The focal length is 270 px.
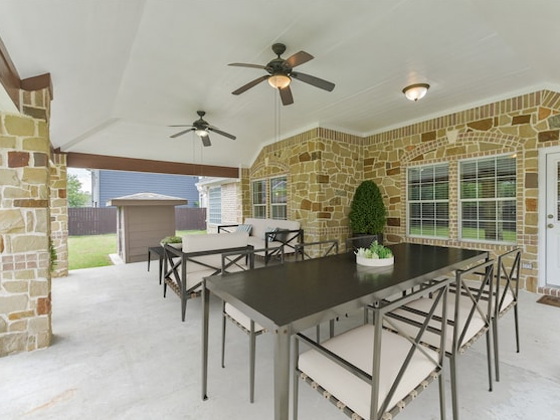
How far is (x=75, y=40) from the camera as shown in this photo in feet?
7.65

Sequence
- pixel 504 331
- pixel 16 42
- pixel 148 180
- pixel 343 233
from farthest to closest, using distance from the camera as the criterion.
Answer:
1. pixel 148 180
2. pixel 343 233
3. pixel 504 331
4. pixel 16 42

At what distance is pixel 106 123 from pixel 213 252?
3.78 m

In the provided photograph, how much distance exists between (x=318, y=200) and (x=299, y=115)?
167cm

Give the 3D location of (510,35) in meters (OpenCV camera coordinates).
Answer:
(2.27, -1.71, 2.57)

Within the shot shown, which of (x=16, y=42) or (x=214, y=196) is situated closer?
(x=16, y=42)

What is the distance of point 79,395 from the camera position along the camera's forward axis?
6.47ft

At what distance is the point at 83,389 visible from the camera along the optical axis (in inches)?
80.1

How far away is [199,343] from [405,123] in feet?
16.6

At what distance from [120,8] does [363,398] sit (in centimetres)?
301

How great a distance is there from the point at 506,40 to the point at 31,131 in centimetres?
471

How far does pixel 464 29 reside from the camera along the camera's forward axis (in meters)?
2.58

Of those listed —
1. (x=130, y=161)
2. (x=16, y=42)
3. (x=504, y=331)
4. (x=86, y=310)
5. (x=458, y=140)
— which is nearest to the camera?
(x=16, y=42)

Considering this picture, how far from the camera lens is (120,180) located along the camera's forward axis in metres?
13.9

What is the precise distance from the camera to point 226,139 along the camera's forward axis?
265 inches

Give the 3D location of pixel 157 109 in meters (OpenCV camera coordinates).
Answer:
(-2.07, -1.72, 4.76)

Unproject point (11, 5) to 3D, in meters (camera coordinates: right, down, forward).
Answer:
(-1.65, -1.26, 1.78)

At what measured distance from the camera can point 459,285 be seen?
151 cm

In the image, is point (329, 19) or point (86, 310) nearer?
point (329, 19)

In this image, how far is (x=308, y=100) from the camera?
4.50 meters

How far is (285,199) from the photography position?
659 cm

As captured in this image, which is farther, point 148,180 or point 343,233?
point 148,180

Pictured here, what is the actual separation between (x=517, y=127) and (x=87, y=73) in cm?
557
